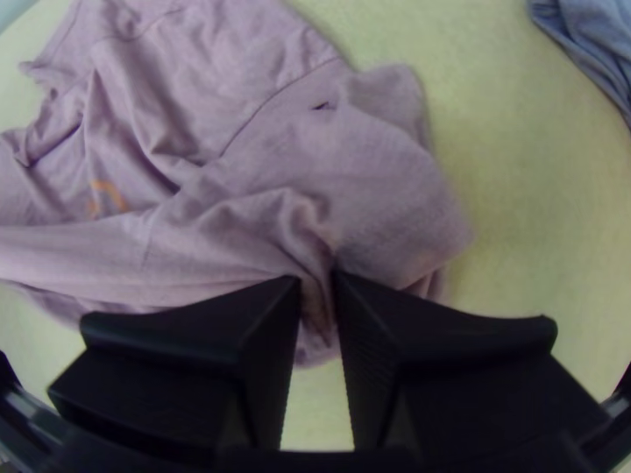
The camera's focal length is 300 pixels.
Tell me which of the spot at pixel (397, 117) and the spot at pixel (482, 405) is more distant from the lens. Answer: spot at pixel (397, 117)
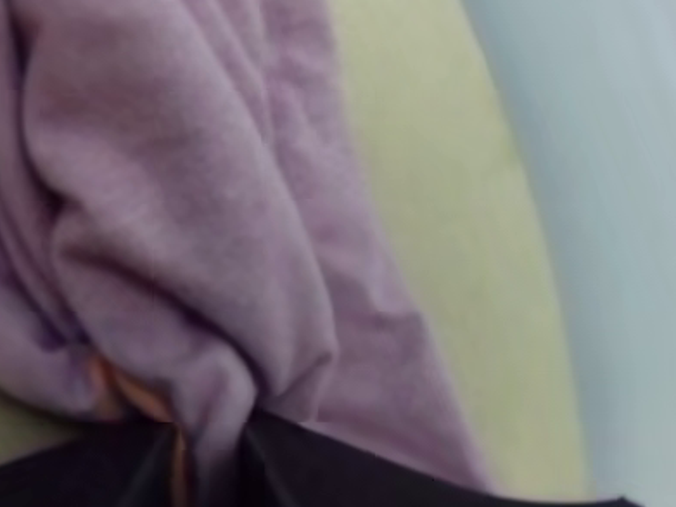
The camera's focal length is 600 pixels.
Tell me which of the spot at pixel (593, 19) and the bunched mauve t-shirt at pixel (158, 128) is more distant from the lens. Answer: spot at pixel (593, 19)
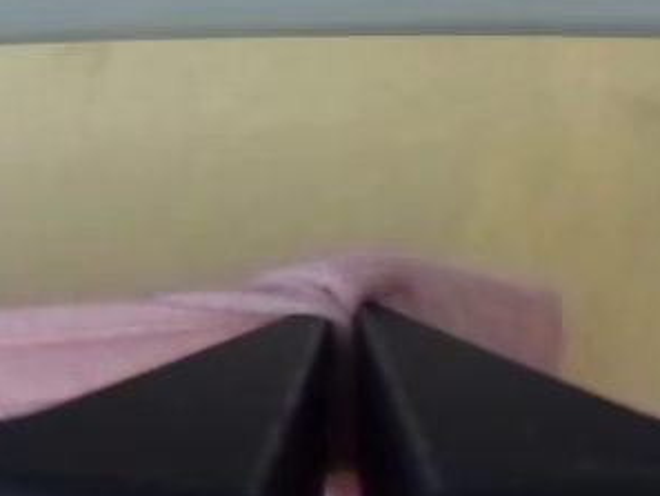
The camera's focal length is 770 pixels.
Tell me which of the spot at pixel (152, 16) and the spot at pixel (298, 152) is more distant from the lens. Answer: spot at pixel (152, 16)
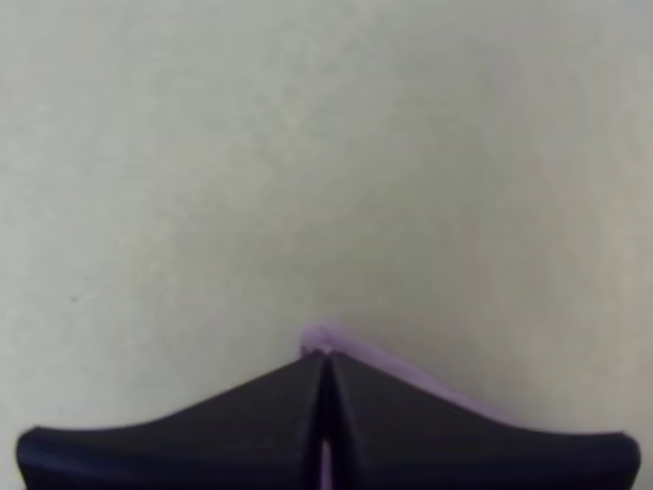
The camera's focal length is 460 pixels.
Tell me which of the spot at pixel (235, 228) and the spot at pixel (471, 57) is more distant from the lens. Answer: spot at pixel (471, 57)
